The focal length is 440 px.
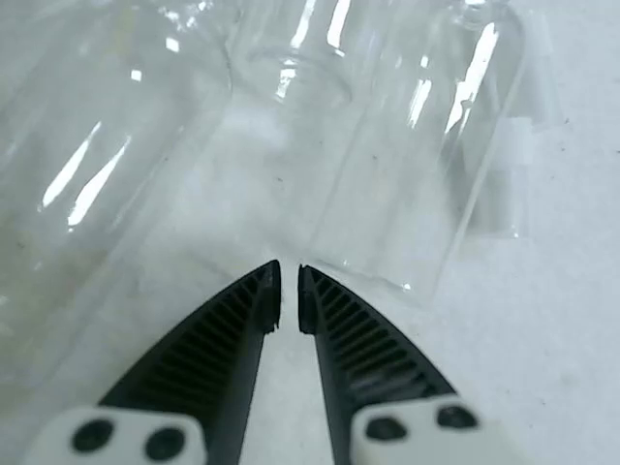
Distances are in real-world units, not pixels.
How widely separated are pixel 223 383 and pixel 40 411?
0.074 metres

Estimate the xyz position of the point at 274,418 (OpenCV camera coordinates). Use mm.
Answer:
(-16, 65, 152)

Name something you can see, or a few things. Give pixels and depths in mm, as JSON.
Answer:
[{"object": "bottle", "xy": [407, 146], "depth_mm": 176}]

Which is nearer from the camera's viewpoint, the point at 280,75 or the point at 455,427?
the point at 455,427

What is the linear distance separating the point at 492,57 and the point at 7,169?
0.614ft

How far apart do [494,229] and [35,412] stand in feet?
0.588

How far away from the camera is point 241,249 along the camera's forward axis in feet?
0.490

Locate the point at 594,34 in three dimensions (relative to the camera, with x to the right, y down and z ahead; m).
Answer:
(0.130, -0.094, 0.207)

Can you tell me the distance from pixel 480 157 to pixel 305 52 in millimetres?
84

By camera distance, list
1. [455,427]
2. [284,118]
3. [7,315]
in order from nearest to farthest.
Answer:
[455,427] → [7,315] → [284,118]

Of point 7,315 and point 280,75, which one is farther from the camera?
point 280,75

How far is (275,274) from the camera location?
0.132 meters

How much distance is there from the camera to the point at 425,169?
177mm

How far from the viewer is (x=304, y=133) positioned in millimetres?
163

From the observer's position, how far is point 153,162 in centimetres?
14.3

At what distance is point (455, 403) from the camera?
0.081m

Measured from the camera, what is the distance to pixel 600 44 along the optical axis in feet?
0.678

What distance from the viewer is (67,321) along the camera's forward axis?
0.131 metres
